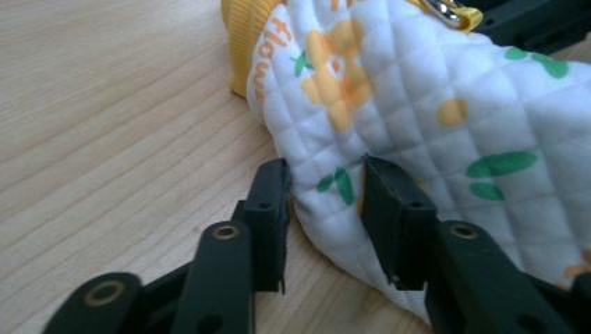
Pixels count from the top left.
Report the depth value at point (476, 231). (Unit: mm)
68 millimetres
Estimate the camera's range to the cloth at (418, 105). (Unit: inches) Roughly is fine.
4 inches
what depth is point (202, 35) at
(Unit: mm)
158 millimetres
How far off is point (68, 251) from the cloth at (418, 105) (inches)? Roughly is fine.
5 inches
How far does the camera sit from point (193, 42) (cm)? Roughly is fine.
15 centimetres
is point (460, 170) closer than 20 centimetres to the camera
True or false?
True
